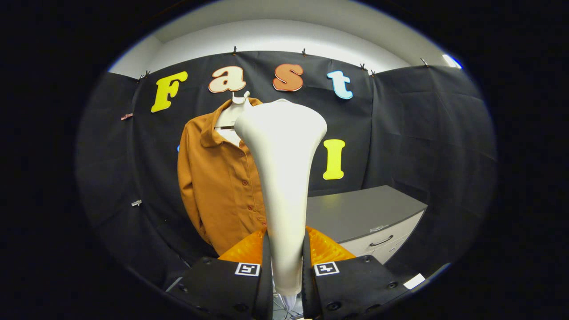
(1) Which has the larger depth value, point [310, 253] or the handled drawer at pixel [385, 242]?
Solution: handled drawer at pixel [385, 242]
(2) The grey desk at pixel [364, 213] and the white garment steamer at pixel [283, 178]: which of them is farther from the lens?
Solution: grey desk
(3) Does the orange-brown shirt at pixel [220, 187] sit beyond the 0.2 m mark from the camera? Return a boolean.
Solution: True
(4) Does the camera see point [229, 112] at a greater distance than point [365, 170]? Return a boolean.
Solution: False
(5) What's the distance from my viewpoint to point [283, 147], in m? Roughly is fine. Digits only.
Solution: 0.11
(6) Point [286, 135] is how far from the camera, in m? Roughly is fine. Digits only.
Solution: 0.11
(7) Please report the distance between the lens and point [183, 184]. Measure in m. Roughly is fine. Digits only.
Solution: 0.37
